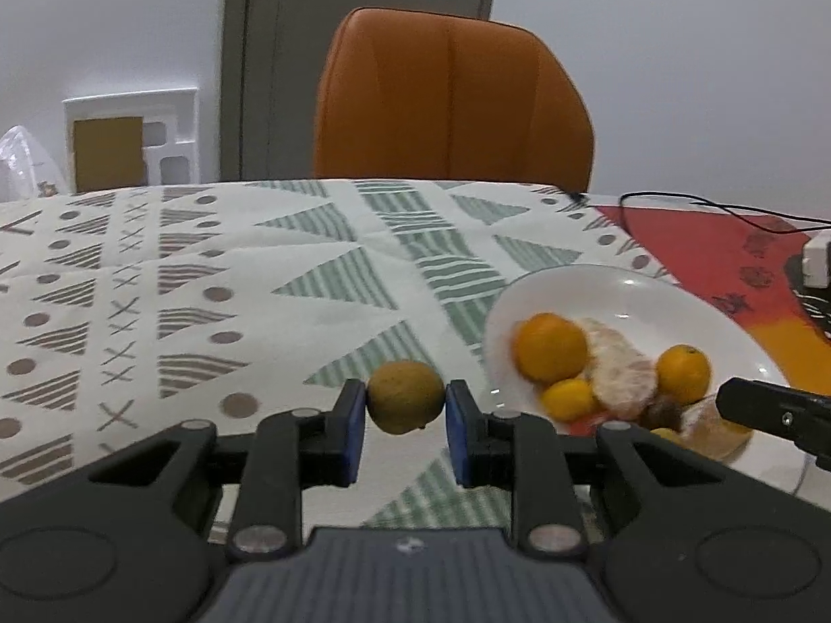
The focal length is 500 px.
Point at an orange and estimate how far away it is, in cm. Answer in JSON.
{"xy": [549, 347], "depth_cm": 25.6}
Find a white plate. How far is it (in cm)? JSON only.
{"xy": [657, 317], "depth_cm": 31.3}
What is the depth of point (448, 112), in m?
0.75
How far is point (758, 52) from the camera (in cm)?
69.3
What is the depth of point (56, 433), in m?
0.19
